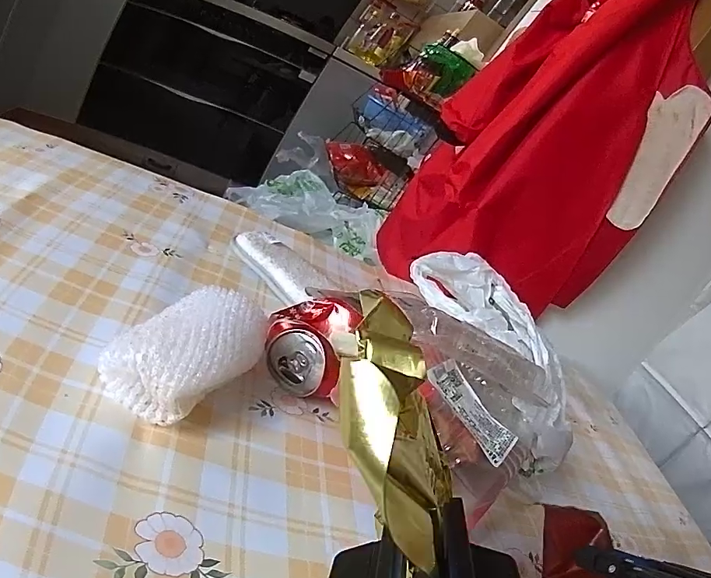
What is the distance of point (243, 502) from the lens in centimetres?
26.0

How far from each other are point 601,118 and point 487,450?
0.57 meters

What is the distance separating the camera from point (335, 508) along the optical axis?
0.956ft

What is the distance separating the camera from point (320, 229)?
4.277 ft

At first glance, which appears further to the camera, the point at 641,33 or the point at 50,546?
the point at 641,33

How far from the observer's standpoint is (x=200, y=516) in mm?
237

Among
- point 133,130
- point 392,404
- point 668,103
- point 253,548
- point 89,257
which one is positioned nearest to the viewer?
point 392,404

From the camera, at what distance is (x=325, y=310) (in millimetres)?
421

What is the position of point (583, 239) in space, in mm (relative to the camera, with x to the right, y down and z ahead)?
(352, -90, 692)

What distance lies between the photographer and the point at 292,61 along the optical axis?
1799 millimetres

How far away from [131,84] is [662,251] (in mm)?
1963

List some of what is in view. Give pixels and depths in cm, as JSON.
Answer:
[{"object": "crumpled gold foil wrapper", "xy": [398, 430], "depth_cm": 10.5}, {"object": "red can", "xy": [305, 352], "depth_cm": 35.5}]

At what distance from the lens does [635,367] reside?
0.89m

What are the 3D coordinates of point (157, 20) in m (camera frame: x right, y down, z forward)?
(-0.824, -1.125, 1.615)

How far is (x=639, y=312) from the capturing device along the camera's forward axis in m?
0.82

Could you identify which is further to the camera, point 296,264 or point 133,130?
point 133,130

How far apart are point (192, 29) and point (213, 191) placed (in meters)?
0.72

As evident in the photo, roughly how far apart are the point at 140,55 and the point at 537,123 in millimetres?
1722
